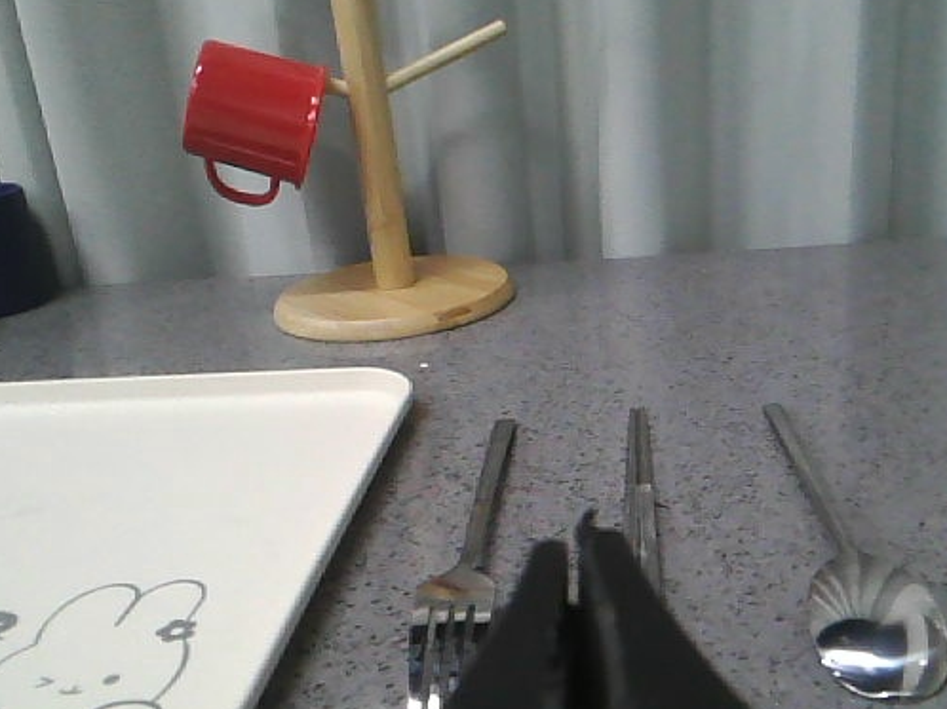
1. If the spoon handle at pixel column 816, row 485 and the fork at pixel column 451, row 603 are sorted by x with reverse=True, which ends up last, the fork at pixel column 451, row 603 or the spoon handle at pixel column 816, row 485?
the fork
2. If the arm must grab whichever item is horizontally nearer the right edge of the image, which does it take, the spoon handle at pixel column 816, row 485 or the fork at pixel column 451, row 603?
the spoon handle
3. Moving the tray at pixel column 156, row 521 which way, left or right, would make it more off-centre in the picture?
left
